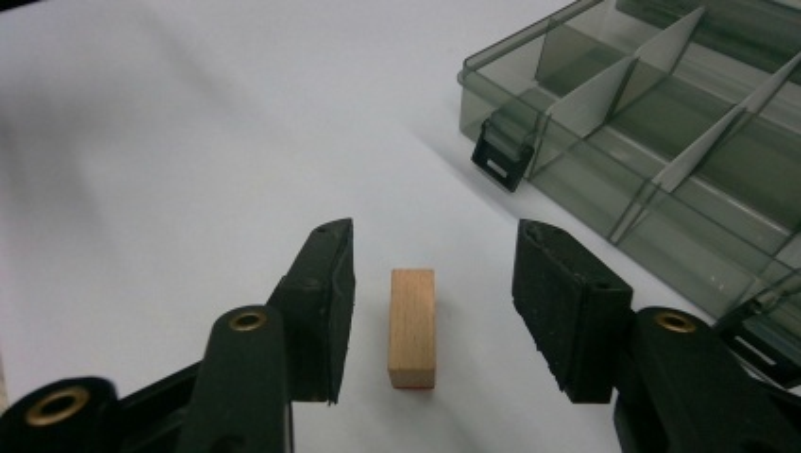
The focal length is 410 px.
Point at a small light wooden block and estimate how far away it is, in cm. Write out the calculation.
Position in the image: (412, 306)
Opposite edges: (411, 270), (411, 387)
Size in the image = 387 - 270 = 117 px
Real size ≈ 3.9 cm
Depth = focal length * real size / size in the image = 410 * 3.9 / 117 = 13.7 cm
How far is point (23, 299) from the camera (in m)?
0.171
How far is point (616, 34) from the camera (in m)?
0.251
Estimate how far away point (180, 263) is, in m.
0.179
